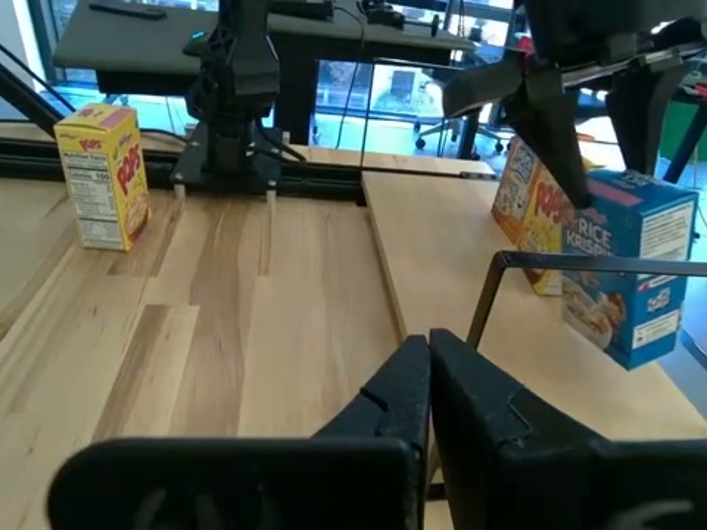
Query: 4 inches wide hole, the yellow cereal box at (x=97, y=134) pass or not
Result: Yes.
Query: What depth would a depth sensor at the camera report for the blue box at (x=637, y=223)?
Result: About 11.4 inches.
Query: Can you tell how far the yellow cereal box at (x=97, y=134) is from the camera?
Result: Close to 15.7 inches.
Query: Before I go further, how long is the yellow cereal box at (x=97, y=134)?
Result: 5.2 inches, roughly.
